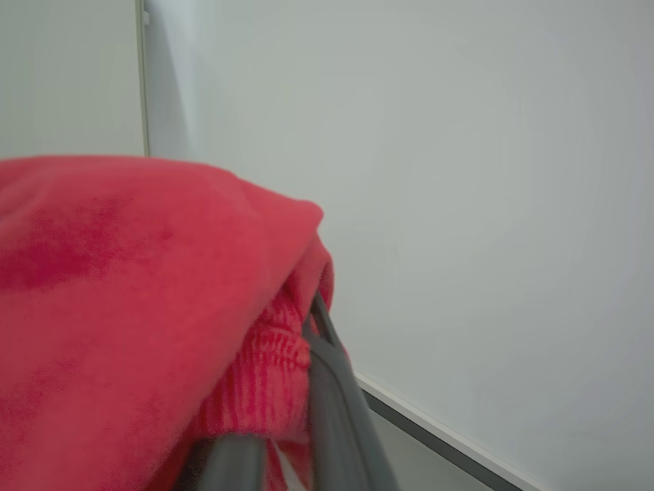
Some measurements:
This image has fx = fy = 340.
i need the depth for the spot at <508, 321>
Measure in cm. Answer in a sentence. The spot at <508, 321> has a depth from the camera of 48.0 cm.
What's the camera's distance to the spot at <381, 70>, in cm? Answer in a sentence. The spot at <381, 70> lies at roughly 46.8 cm from the camera.
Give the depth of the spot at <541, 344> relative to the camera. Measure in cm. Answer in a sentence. The camera is separated from the spot at <541, 344> by 46.8 cm.
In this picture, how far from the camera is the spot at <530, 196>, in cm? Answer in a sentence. Measured from the camera, the spot at <530, 196> is 42.2 cm away.
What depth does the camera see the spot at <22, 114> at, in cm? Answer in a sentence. Judging by eye, the spot at <22, 114> is 49.5 cm from the camera.
